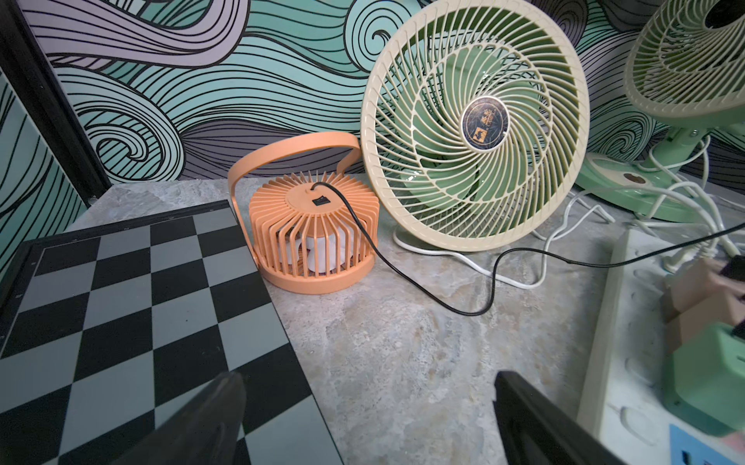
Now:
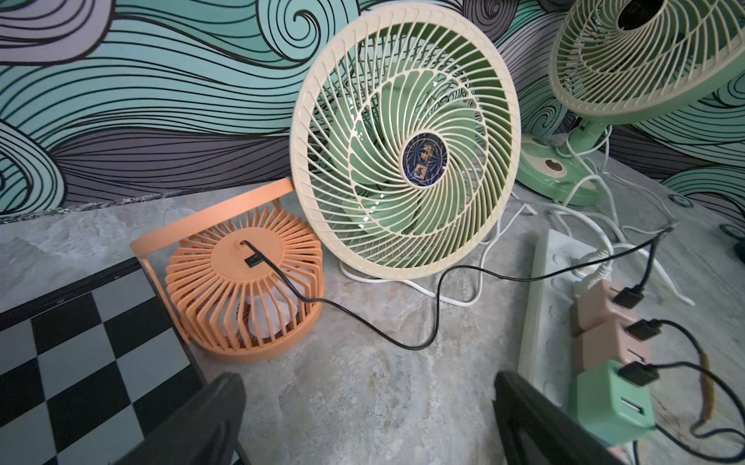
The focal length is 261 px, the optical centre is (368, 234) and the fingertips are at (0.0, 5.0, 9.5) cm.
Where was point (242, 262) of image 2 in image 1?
[310, 202]
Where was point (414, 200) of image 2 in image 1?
[473, 163]
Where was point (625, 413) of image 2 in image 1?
[741, 369]
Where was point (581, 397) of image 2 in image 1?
[680, 369]
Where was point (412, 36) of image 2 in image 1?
[476, 19]
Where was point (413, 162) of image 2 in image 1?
[473, 125]
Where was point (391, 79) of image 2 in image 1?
[456, 51]
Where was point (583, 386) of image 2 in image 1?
[681, 359]
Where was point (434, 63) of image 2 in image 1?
[496, 39]
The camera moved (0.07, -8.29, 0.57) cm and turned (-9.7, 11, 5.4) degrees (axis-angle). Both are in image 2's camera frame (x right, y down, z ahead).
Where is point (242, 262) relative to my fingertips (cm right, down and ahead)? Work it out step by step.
Match in image 1: (310, 202)
Lens distortion: small
With the camera's turn undone = (310, 202) rotated by (9.7, -11, -5.4) degrees = (246, 161)
Parallax in y = 161 - 262 = -101 px
Pixels from centre = 161 - 234 = -73 px
Depth = (focal length * move down - pixels from centre * move ahead) / parallax = (261 * (-8.29) - (-73) * 0.57) / (-101) = (-2163.69 - (-41.61)) / (-101) = -2122.08 / (-101) = 21.0 cm
Right of the camera: about -10.1 cm
Down from the camera: about 2.1 cm
From the fingertips = (right, down, depth) - fingertips = (-10.1, 2.1, 21.0) - (0.0, 5.0, 9.5) = (-10.1, -2.9, 11.5) cm
Between the fingers? no
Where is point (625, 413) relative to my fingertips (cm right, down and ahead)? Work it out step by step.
Match in image 1: (741, 369)
Lens distortion: small
With the camera's turn undone = (741, 369) rotated by (9.7, -11, -5.4) degrees = (613, 272)
Parallax in y = 272 - 413 = -141 px
Pixels from centre = 272 - 234 = 38 px
Depth = (focal length * move down - pixels from centre * move ahead) / parallax = (261 * (-8.29) - 38 * 0.57) / (-141) = (-2163.69 - 21.66) / (-141) = -2185.35 / (-141) = 15.5 cm
Right of the camera: about 15.4 cm
Down from the camera: about 10.0 cm
From the fingertips = (right, down, depth) - fingertips = (15.4, 10.0, 15.5) - (0.0, 5.0, 9.5) = (15.4, 5.0, 6.0) cm
Between the fingers? no
